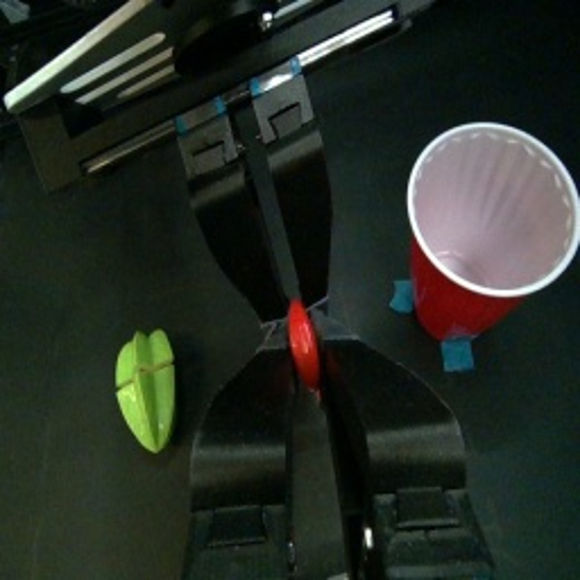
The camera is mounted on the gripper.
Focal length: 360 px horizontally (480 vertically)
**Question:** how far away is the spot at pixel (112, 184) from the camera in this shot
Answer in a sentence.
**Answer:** The distance from the camera to the spot at pixel (112, 184) comes out to 0.412 m.

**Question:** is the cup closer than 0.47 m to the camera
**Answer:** yes

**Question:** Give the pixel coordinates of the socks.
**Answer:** I don't see the socks anywhere in the frame.

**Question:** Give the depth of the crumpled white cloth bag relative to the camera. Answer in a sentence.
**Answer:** There isn't a crumpled white cloth bag in this view.

